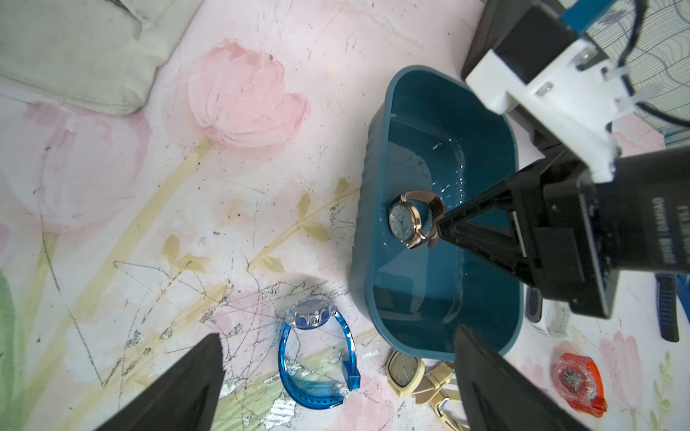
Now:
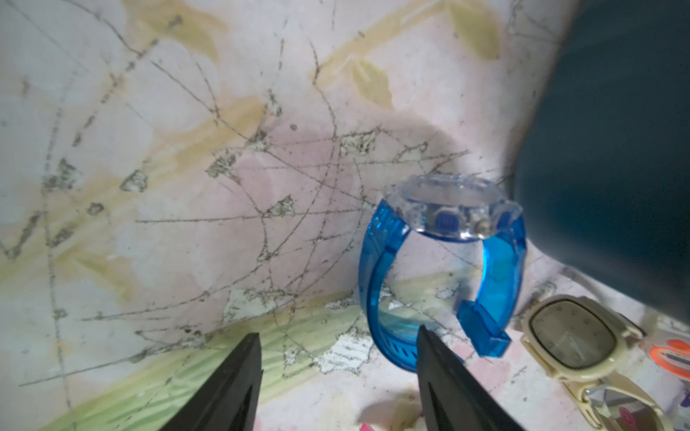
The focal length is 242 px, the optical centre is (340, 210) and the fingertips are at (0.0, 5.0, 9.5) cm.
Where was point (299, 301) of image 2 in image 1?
[248, 382]
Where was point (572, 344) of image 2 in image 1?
[405, 373]
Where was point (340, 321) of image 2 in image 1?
[273, 390]
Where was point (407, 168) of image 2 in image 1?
[297, 296]
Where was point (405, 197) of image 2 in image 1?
[291, 312]
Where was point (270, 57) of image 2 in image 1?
[227, 266]
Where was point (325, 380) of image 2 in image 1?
out of view
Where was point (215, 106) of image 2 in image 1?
[204, 291]
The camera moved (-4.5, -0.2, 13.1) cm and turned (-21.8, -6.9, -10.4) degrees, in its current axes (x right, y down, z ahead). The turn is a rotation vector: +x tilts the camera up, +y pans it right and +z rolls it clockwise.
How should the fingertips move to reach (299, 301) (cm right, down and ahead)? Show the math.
Same point in image 1: (248, 382)
Lens distortion: small, but non-square pixels can throw off triangulation
Depth by eye ~ 10.4 cm
Right of the camera ~ -1.8 cm
Down from the camera ~ 3.7 cm
Offset = (right, down, depth) - fingertips = (-1.8, 3.7, 10.4) - (0.0, 5.0, 9.5) = (-1.8, -1.3, 0.9) cm
Between the fingers? maybe
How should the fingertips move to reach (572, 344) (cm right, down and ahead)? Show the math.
Same point in image 1: (405, 373)
Lens distortion: small
With the camera's turn undone = (405, 373) rotated by (21.8, 6.9, 10.4) degrees = (405, 275)
Parallax in x = 405 - 572 = -167 px
Pixels from centre = 405 - 340 = 65 px
Depth = (focal length * move right - pixels from centre * move ahead) / parallax = (242 * (-4.5) - 65 * 13.1) / (-167) = (-1089 - 851.5) / (-167) = -1940.5 / (-167) = 11.6 cm
Right of the camera ~ 11.2 cm
Down from the camera ~ 6.1 cm
Offset = (right, down, depth) - fingertips = (11.2, 6.1, 11.6) - (0.0, 5.0, 9.5) = (11.2, 1.1, 2.1) cm
Between the fingers? no
